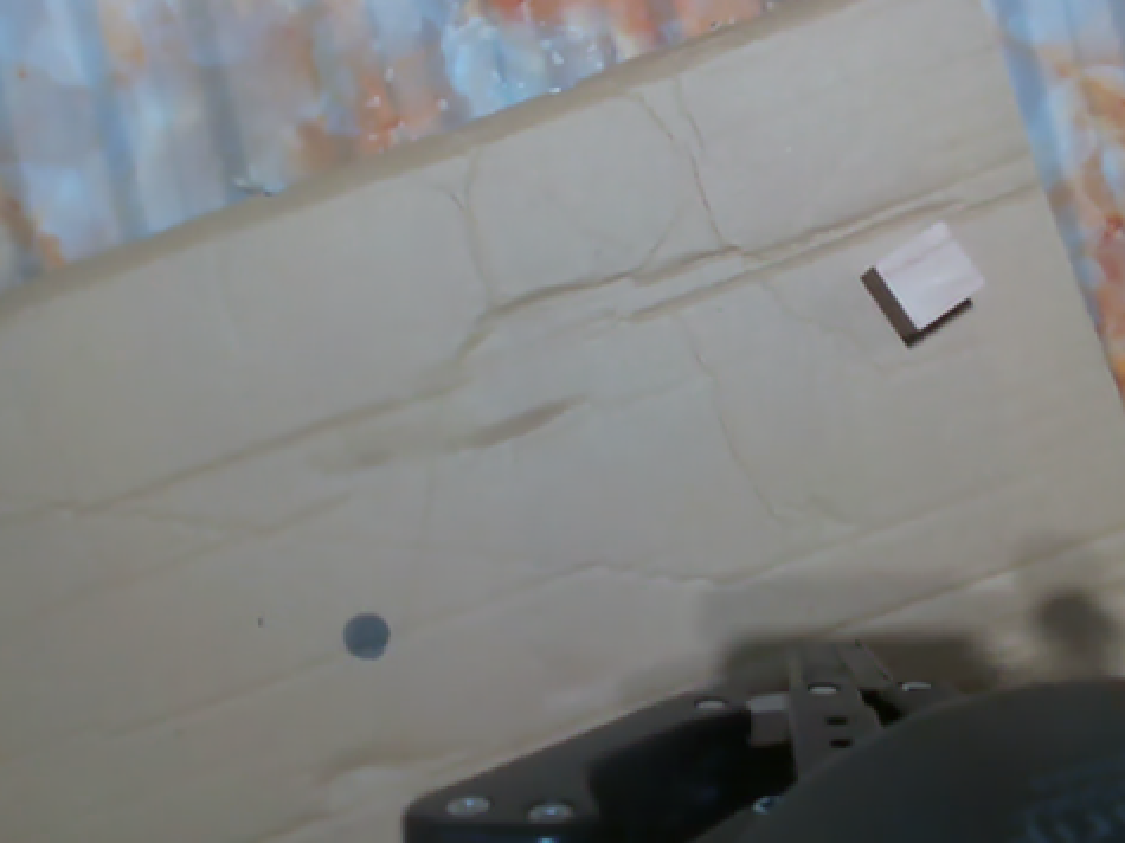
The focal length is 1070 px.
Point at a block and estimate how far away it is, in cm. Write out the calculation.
Location: (924, 280)
Edge pixels: (901, 248), (948, 316)
Size in pixels = √((948 − 901)² + (316 − 248)²) = 83 px
Physical size ≈ 3.0 cm
Depth = focal length × physical size ÷ size in pixels = 1070 × 3.0 ÷ 83 = 38.7 cm
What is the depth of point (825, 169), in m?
0.42
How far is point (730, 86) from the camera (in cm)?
42.2
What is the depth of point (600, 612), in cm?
42.2
